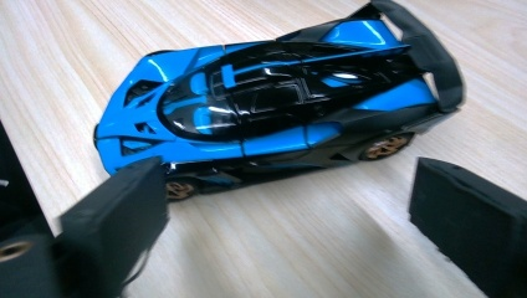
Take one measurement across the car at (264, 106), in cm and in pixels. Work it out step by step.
Physical size ≈ 12.6 cm
Edge pixels: (96, 146), (454, 61)
Size in the image = √((454 − 96)² + (146 − 61)²) = 368 px
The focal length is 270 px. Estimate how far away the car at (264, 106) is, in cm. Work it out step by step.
Depth = focal length × physical size / size in the image = 270 × 12.6 / 368 = 9.2 cm
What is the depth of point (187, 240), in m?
0.108
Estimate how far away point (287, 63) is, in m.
0.094
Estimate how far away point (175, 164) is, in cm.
8.7
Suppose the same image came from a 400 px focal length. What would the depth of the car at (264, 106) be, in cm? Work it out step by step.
Depth = focal length × physical size / size in the image = 400 × 12.6 / 368 = 13.7 cm
